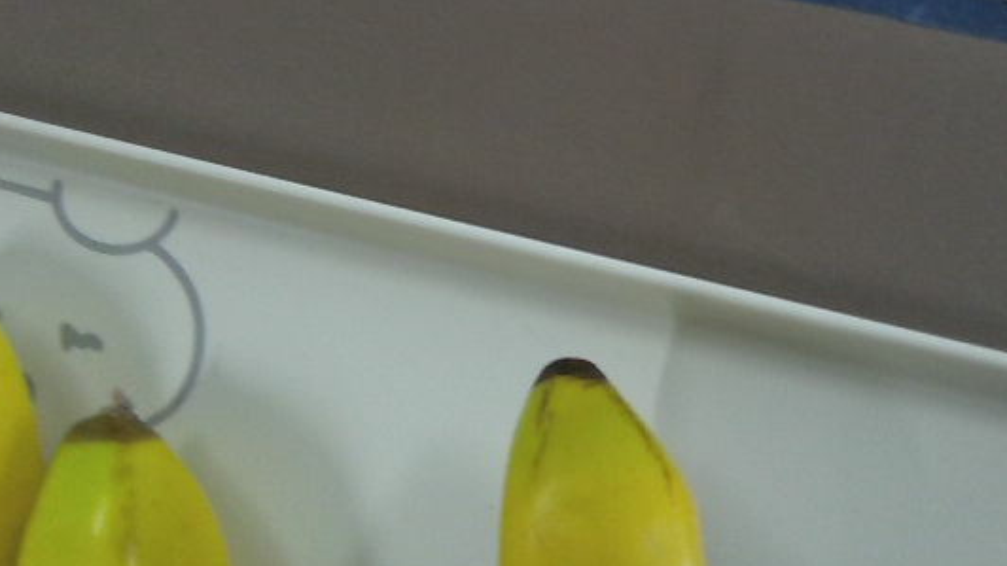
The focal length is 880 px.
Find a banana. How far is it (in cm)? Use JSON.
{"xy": [602, 553], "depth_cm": 13.2}
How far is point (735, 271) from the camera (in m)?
0.19
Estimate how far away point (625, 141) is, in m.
0.19
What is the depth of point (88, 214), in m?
0.20
